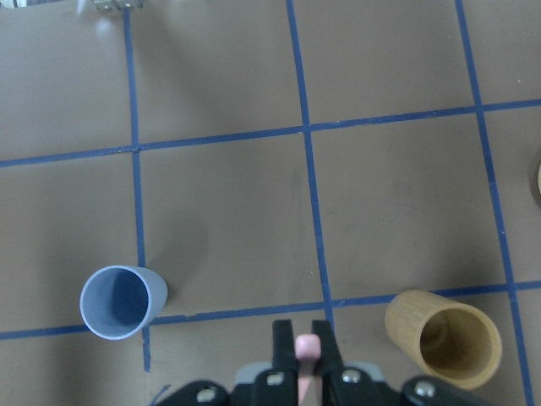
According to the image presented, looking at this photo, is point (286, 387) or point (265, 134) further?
point (265, 134)

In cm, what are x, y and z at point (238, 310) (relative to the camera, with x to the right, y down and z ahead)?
(-4.9, 14.7, 52.2)

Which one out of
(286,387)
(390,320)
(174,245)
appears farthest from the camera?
(174,245)

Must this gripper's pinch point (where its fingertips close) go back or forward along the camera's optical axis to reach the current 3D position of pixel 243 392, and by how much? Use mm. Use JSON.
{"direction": "back", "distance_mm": 46}

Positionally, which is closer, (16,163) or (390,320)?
(390,320)

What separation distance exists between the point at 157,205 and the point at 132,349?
0.644 feet

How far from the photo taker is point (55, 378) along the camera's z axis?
0.53 m

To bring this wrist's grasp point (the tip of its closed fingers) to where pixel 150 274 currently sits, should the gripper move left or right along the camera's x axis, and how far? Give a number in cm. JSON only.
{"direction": "left", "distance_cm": 16.3}

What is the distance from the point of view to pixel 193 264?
21.02 inches

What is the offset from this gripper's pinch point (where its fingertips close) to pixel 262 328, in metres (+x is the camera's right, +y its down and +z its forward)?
(-0.028, 0.109, 0.357)

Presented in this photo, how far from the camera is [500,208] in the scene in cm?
51.8

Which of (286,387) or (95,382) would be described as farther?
(95,382)

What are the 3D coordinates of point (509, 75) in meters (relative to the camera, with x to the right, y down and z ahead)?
(0.326, -0.174, 0.542)

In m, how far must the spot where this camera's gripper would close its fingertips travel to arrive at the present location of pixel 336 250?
0.37

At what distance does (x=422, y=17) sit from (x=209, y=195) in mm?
398

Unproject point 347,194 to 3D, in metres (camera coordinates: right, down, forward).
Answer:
(0.098, -0.009, 0.534)

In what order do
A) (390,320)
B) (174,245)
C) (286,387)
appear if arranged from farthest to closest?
(174,245) → (390,320) → (286,387)

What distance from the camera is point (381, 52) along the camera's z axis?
55.8 cm

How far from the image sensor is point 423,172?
53.1 centimetres

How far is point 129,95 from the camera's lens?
1.879 feet

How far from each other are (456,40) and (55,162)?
603 millimetres

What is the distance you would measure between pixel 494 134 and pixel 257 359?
17.33 inches

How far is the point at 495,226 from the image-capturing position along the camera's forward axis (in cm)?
51.5

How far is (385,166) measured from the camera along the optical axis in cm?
53.6

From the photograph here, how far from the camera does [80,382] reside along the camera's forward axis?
0.52 meters

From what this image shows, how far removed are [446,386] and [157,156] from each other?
0.51 m

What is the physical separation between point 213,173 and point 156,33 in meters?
0.23
